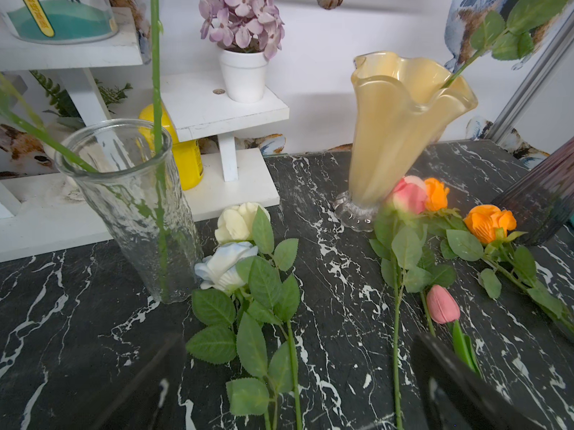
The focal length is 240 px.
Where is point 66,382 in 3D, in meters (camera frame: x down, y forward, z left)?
(0.159, 0.260, 0.223)

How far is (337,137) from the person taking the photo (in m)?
0.570

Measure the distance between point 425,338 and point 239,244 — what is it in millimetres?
240

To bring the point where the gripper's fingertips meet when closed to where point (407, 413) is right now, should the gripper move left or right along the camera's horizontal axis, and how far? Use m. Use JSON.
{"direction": "right", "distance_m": 0.123}

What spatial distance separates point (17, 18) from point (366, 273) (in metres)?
0.438

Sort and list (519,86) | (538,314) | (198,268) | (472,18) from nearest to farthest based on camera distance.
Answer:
(198,268) → (538,314) → (472,18) → (519,86)

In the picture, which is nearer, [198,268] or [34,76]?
[198,268]

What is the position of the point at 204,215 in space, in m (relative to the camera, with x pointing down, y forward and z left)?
(0.000, 0.400, 0.133)

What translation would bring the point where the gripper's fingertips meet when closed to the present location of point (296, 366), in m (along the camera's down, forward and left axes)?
(0.111, 0.179, -0.006)

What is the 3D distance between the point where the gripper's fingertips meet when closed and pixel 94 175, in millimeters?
175

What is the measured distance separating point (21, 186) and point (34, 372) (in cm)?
29.1

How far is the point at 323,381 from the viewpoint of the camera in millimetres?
270

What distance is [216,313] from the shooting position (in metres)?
0.284

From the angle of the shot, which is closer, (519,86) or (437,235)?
(437,235)

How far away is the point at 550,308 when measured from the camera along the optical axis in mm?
312

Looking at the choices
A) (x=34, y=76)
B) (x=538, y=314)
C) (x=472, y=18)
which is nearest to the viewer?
(x=538, y=314)

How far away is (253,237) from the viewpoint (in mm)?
320

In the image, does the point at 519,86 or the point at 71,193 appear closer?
the point at 71,193

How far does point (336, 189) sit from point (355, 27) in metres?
0.274

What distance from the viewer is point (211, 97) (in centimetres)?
33.3

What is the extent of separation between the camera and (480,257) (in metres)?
0.377

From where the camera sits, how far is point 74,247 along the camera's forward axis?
0.362 meters

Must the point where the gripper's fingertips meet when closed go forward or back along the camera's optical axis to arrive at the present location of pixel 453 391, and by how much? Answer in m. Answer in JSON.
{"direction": "back", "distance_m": 0.021}

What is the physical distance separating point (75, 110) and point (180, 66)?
0.552 feet

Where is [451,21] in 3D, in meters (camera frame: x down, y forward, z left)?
(-0.358, 0.449, -0.326)

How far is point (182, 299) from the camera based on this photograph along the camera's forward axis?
0.317 m

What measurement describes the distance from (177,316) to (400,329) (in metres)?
0.284
